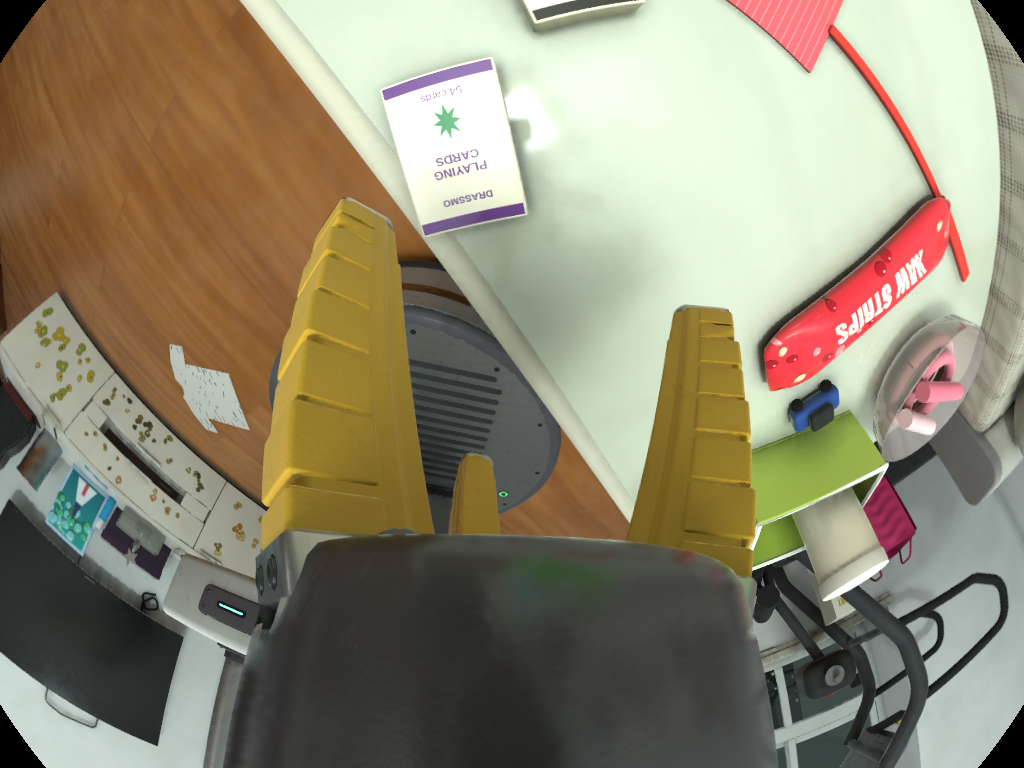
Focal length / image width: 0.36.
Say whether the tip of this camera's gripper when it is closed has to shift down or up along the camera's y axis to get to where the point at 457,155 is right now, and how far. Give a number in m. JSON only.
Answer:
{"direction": "up", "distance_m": 0.104}

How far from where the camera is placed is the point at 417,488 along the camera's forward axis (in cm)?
5.7

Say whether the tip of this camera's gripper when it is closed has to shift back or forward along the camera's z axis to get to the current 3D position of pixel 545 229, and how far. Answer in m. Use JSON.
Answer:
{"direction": "forward", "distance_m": 0.069}

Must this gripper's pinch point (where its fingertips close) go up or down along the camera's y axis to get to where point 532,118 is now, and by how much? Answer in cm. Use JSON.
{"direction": "up", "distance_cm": 13.2}

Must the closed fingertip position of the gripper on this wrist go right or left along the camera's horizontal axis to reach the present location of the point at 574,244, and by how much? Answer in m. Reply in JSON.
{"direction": "right", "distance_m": 0.037}

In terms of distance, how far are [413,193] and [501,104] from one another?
0.218 ft

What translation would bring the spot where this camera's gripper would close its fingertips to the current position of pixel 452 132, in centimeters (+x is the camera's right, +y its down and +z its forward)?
(-3.1, -11.4, 1.6)

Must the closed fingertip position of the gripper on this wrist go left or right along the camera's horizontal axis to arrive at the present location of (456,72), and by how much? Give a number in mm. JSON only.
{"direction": "left", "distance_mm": 28}

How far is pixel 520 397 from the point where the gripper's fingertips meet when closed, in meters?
0.423

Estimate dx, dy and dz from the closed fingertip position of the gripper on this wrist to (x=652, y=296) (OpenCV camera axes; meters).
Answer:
(0.094, -0.046, 0.094)

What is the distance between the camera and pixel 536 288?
0.229 m

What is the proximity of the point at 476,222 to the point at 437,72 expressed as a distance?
0.283 ft

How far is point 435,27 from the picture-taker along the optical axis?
125mm

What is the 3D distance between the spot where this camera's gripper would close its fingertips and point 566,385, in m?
0.151

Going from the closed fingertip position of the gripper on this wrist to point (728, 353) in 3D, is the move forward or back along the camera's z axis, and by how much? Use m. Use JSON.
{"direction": "back", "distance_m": 0.044}

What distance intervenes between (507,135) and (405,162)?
5.5cm

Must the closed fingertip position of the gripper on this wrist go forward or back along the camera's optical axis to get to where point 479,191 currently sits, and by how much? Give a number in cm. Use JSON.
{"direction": "forward", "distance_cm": 3.7}

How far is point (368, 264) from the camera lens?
0.258 ft

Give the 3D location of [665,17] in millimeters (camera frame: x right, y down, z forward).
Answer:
(84, -201, 114)

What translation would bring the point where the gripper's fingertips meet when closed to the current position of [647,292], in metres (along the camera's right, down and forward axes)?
(0.090, -0.049, 0.092)
